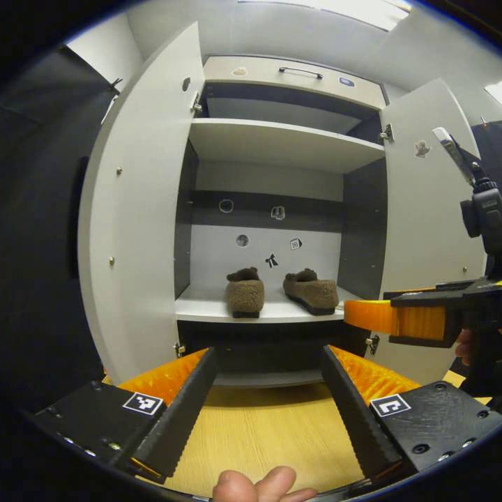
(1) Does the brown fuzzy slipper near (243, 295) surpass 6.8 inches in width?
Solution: No.
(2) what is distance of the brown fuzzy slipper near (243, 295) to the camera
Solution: 16.6 inches.
